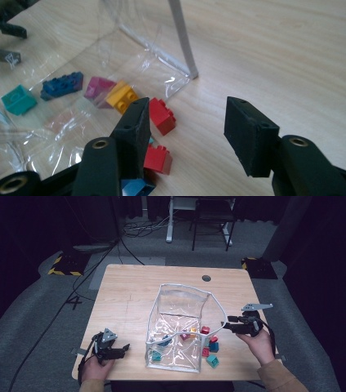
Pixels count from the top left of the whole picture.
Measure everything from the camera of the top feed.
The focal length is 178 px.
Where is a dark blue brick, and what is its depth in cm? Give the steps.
Position in the image: (61, 85)
Endpoints: (40, 92), (82, 79)
Apparent size = sqrt((82 - 40)**2 + (92 - 79)**2) = 44 px
Actual size ~ 6.5 cm
Depth = focal length * actual size / apparent size = 178 * 6.5 / 44 = 26.3 cm
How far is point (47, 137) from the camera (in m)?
0.240
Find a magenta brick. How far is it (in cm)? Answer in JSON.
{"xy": [98, 88], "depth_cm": 22.2}
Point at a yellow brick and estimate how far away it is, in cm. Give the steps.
Position in the image: (122, 97)
Endpoints: (112, 106), (130, 88)
Apparent size = sqrt((130 - 112)**2 + (106 - 88)**2) = 25 px
Actual size ~ 3.1 cm
Depth = focal length * actual size / apparent size = 178 * 3.1 / 25 = 22.1 cm
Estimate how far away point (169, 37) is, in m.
0.293
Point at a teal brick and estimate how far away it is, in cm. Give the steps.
Position in the image: (18, 99)
Endpoints: (11, 91), (26, 111)
Apparent size = sqrt((26 - 11)**2 + (111 - 91)**2) = 25 px
Actual size ~ 3.8 cm
Depth = focal length * actual size / apparent size = 178 * 3.8 / 25 = 27.1 cm
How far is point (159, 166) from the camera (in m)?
0.162
